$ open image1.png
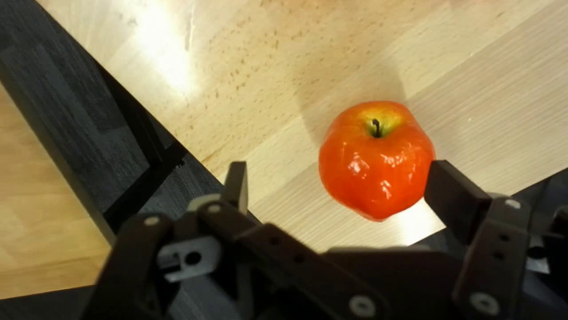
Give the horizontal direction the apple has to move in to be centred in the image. left
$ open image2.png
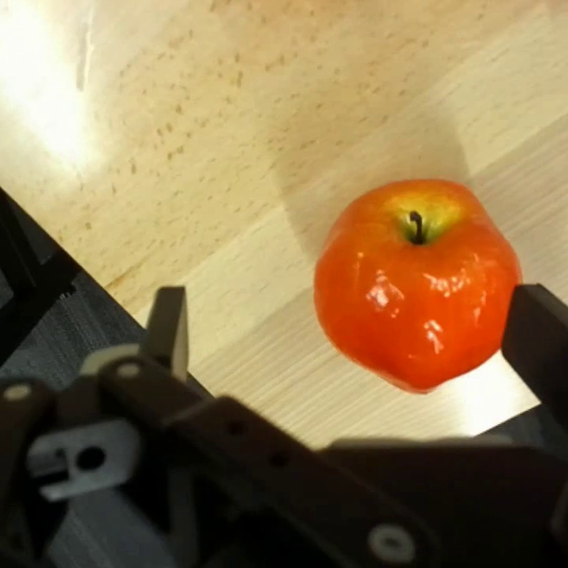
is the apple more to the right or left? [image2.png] right
